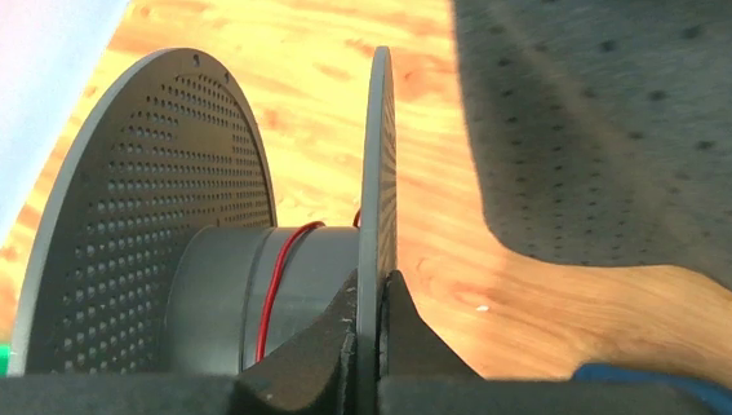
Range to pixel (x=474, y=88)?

240 mm

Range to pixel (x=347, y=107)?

595 mm

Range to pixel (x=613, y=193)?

314 mm

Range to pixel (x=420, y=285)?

512 mm

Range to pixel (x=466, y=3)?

186 mm

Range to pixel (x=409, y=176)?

548 mm

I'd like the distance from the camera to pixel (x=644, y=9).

149 mm

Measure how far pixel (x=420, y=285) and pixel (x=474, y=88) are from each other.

299 mm

